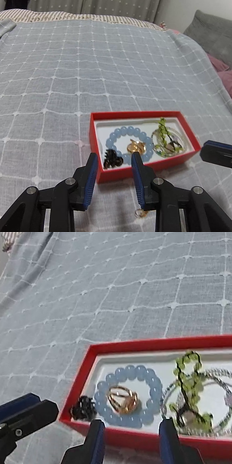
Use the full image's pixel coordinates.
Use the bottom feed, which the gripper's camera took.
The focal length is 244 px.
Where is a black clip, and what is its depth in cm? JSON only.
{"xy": [82, 407], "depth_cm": 22.6}
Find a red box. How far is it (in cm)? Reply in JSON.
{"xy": [134, 439], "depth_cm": 19.8}
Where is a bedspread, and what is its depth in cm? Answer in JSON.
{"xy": [220, 276], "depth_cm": 34.6}
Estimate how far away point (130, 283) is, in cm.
43.8
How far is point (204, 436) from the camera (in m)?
0.169
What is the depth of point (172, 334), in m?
0.308
